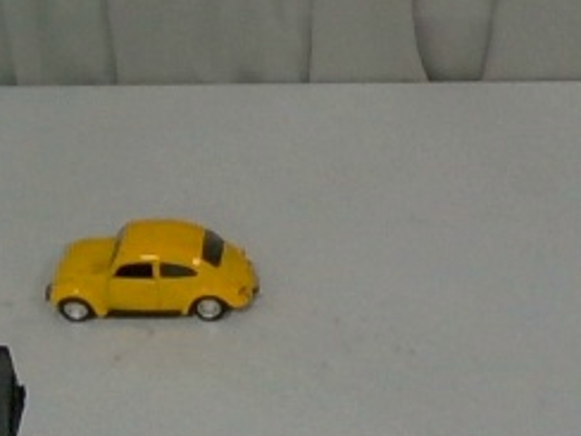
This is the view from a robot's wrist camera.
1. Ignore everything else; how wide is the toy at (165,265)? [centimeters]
That'd be about 4.6 centimeters.
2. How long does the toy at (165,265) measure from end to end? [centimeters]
9.7 centimeters.
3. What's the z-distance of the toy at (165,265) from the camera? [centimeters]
The depth is 46.0 centimeters.
